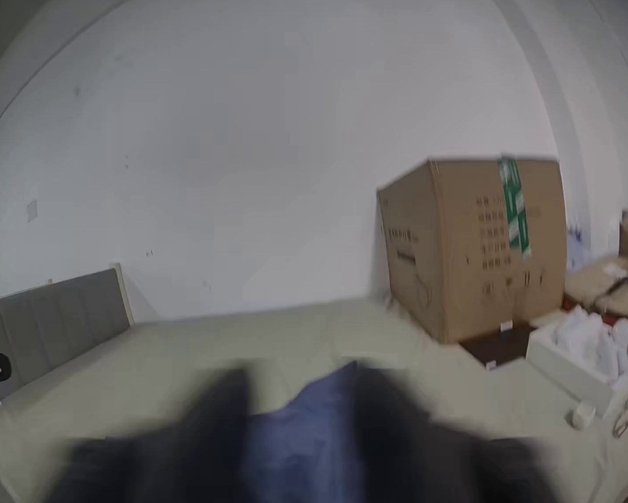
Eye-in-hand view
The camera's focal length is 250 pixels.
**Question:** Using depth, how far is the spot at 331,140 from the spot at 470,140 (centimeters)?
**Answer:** 77.5 centimeters

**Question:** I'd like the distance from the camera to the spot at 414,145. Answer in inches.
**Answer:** 45.0 inches

